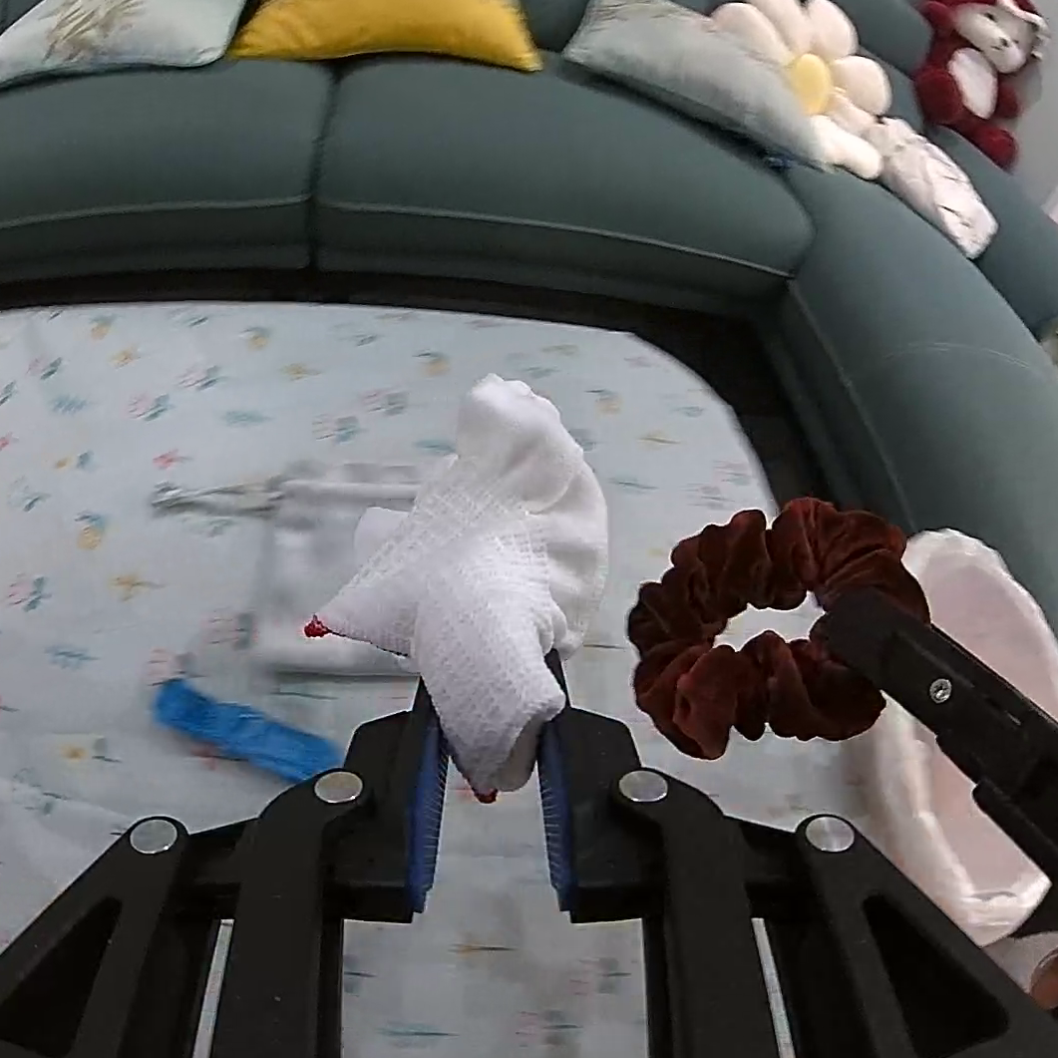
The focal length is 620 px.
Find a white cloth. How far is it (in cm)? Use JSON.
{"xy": [490, 575], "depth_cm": 11.1}
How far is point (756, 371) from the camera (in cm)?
111.6
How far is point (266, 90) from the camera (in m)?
0.582
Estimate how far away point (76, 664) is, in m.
0.196
